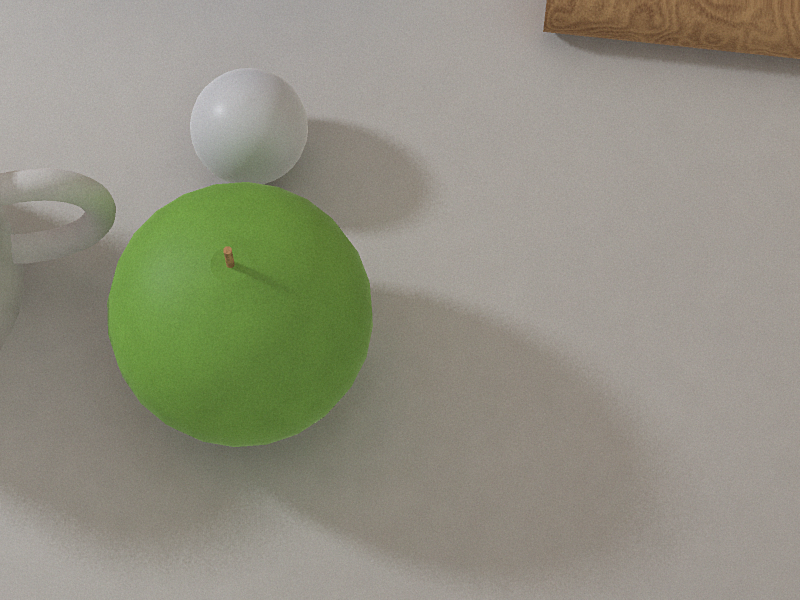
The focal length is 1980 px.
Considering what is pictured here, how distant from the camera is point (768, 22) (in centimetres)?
68.0

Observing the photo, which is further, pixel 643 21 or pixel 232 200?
pixel 643 21

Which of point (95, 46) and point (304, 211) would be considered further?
point (95, 46)

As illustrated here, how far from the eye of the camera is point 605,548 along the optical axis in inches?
24.86

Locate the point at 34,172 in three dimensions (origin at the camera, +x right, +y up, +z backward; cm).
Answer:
(-11.3, 3.9, -61.1)

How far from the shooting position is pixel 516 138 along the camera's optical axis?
0.69m

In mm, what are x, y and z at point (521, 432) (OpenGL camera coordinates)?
(40, -43, -647)

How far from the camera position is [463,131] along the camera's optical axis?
691 mm

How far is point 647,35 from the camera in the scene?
689mm

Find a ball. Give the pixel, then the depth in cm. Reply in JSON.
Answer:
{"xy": [249, 126], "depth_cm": 64.9}

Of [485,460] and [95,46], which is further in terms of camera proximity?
[95,46]

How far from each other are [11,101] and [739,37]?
255 mm

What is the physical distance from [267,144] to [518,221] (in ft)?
0.30

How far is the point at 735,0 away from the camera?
681mm

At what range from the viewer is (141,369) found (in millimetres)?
596

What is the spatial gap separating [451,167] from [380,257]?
0.04 m

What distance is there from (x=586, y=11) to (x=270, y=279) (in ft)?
0.56

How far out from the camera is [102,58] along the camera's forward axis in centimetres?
70.3
